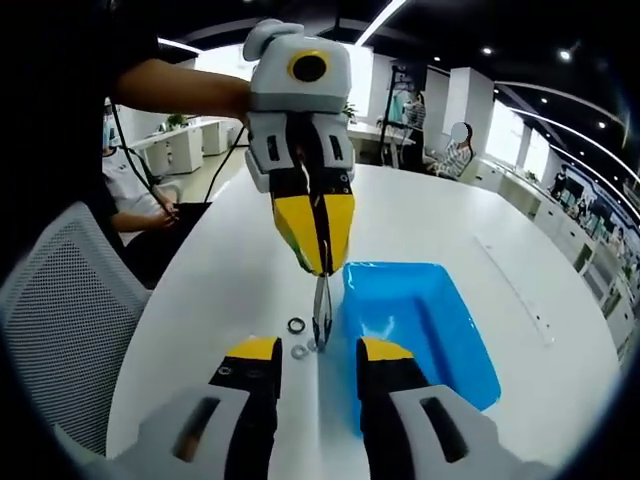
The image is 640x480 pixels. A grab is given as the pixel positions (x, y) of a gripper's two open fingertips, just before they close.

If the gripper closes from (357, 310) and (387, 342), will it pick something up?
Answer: No

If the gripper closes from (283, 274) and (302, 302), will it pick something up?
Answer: No

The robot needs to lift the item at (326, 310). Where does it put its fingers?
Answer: [[319, 290], [328, 350]]

